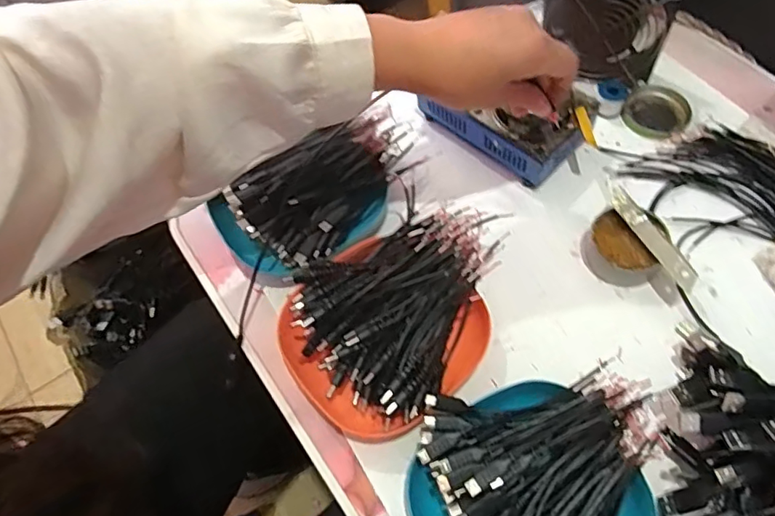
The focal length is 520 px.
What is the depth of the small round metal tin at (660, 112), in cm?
54.0
